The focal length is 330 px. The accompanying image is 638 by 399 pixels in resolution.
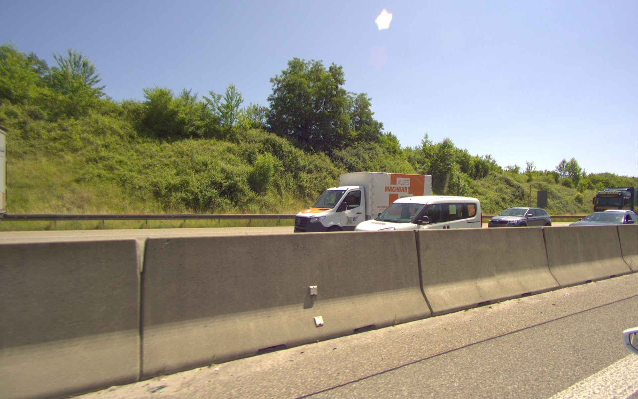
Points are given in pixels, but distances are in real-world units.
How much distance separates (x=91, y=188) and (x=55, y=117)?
9645 millimetres

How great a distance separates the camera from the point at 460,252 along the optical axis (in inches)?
205

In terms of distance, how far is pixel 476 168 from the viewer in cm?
4939

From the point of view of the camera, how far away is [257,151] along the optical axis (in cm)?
3097

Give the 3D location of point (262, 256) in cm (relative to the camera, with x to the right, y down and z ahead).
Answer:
(-64, 56, 355)

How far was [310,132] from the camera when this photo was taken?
4139 centimetres

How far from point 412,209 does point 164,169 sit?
2034 cm

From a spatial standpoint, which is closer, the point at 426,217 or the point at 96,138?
the point at 426,217

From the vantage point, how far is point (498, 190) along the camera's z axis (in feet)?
143

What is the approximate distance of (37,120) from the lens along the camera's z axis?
990 inches

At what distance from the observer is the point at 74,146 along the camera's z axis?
2497cm

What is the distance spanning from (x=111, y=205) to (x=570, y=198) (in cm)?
6236

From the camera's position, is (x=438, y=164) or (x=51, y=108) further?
(x=438, y=164)

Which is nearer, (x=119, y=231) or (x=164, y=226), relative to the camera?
(x=119, y=231)

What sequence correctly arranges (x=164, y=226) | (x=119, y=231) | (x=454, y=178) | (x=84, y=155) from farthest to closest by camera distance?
(x=454, y=178)
(x=84, y=155)
(x=164, y=226)
(x=119, y=231)

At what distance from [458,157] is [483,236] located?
44395mm

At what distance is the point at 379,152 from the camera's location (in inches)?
1502

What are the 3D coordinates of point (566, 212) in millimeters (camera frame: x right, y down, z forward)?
(31181, 1290, 41721)

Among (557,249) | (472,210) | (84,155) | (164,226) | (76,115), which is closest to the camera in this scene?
(557,249)

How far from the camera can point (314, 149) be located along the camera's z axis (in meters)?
35.5

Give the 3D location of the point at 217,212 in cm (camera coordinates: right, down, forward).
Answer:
(-733, 69, 2314)

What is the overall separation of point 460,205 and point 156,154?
78.0 feet

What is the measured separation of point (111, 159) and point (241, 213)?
11.5 m
